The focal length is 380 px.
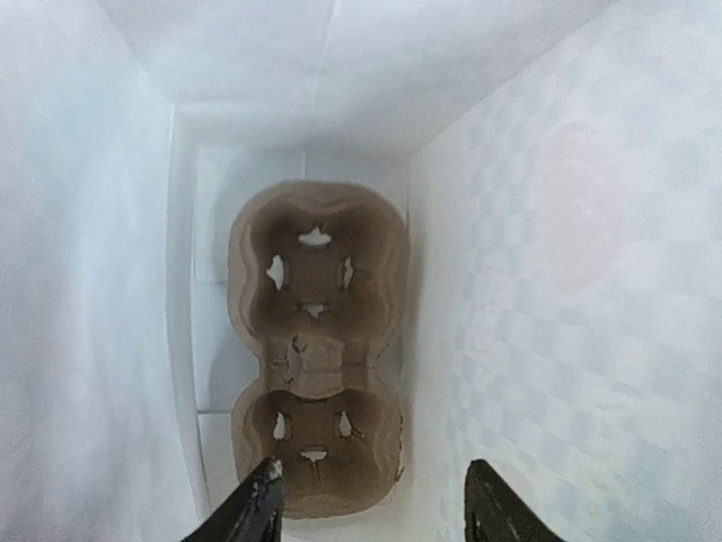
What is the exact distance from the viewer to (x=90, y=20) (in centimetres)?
7.7

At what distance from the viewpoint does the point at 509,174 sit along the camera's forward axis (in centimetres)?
13.7

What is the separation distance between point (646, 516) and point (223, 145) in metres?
0.281

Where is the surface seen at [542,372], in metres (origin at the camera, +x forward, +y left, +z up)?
(0.115, -0.057, -0.030)

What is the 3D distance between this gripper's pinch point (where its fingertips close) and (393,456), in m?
0.149

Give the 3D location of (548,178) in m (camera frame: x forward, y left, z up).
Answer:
(0.113, -0.059, 0.034)

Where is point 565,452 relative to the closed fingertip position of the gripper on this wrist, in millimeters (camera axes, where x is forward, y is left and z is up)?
(5, -59, 1)

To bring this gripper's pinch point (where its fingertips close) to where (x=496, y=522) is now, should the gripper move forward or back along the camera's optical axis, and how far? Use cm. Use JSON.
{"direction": "back", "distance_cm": 2.6}

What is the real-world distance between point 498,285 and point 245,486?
4.61 inches

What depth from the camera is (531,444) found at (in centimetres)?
11.6

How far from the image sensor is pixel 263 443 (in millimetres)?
219

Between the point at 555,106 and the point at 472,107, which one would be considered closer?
the point at 555,106

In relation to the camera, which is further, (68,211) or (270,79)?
(270,79)

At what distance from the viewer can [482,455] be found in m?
0.150

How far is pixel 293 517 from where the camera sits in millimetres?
215

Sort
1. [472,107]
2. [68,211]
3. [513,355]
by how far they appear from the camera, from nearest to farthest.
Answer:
[68,211] < [513,355] < [472,107]

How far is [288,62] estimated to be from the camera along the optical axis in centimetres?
13.3

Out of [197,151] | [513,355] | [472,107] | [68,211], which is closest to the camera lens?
[68,211]

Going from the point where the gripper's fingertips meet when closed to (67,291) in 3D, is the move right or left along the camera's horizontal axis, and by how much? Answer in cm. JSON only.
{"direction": "left", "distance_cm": 9.4}

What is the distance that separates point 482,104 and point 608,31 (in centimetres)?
8.2

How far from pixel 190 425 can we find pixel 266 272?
0.419ft

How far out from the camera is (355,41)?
0.386 feet

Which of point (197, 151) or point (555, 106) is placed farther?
point (197, 151)

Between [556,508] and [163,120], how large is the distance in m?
0.226

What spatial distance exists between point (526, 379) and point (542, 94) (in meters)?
0.101

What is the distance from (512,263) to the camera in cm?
13.6

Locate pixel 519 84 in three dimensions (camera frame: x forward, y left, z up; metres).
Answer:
(0.125, -0.057, 0.076)
